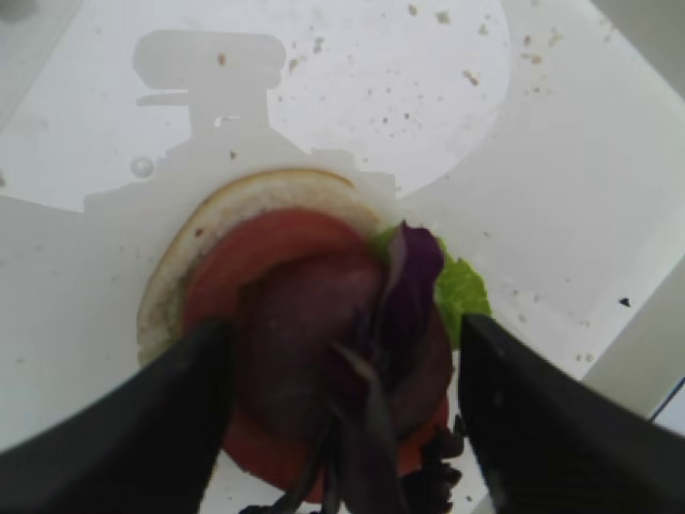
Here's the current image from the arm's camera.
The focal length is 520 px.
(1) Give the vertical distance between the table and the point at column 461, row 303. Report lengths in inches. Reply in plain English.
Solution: Its height is 0.7 in.
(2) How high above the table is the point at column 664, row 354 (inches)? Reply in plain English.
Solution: It's 0.6 in up.
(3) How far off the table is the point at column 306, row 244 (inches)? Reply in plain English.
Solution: It's 0.9 in up.
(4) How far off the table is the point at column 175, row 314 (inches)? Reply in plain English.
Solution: It's 0.6 in up.
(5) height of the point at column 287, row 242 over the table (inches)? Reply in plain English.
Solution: Its height is 0.9 in.
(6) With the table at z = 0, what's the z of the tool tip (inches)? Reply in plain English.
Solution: I'd estimate 1.8 in.
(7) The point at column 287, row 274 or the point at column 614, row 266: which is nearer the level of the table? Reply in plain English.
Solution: It's the point at column 614, row 266.
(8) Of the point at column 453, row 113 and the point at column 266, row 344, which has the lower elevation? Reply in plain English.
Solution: It's the point at column 453, row 113.
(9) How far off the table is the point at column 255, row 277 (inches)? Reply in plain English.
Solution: It's 1.0 in up.
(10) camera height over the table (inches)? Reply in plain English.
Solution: It's 6.0 in up.
